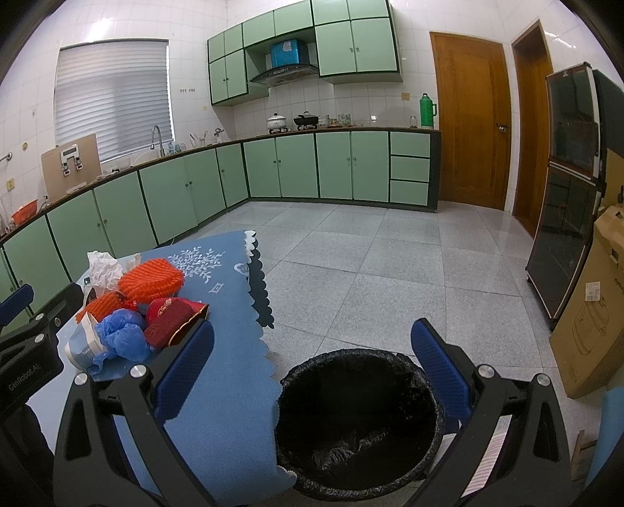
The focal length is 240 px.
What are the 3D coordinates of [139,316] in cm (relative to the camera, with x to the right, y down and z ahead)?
(-23.9, 8.4, 25.6)

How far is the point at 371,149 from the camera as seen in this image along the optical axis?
1.963m

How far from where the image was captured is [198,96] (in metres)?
2.228

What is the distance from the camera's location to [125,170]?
1.324 meters

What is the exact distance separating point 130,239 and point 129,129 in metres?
1.185

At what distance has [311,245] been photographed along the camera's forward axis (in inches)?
63.72

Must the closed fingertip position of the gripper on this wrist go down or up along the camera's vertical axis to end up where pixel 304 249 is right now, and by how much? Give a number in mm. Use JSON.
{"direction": "up", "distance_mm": 74}

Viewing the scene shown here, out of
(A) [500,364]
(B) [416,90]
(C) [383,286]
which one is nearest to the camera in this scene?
(A) [500,364]

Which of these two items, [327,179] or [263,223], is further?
[327,179]

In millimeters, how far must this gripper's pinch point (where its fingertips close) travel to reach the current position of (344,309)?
950

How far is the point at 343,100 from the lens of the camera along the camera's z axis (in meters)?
2.258

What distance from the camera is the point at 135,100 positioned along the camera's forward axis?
5.006 feet

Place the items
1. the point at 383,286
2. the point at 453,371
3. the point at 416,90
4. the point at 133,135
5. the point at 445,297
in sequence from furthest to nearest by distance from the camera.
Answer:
the point at 416,90
the point at 133,135
the point at 383,286
the point at 445,297
the point at 453,371

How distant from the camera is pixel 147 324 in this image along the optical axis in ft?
0.851

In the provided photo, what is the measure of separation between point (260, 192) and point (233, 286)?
249.1cm

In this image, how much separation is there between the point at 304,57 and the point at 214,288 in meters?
2.810

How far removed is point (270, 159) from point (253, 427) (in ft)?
8.472

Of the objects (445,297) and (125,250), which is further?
(125,250)

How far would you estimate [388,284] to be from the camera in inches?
45.96

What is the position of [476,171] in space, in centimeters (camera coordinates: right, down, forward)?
(177.1, -91.3, 203.9)

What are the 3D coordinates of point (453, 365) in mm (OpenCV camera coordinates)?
(51, 40, 69)

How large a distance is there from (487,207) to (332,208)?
70.60 inches

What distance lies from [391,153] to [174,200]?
1.966 meters

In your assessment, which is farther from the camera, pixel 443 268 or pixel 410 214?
pixel 410 214

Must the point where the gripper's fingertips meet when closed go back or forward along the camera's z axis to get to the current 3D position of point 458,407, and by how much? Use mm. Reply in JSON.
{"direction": "back", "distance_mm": 71}

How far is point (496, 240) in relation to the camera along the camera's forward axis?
57.87 inches

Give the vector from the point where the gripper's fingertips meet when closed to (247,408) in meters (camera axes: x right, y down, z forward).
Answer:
(-0.069, 0.122, 0.074)
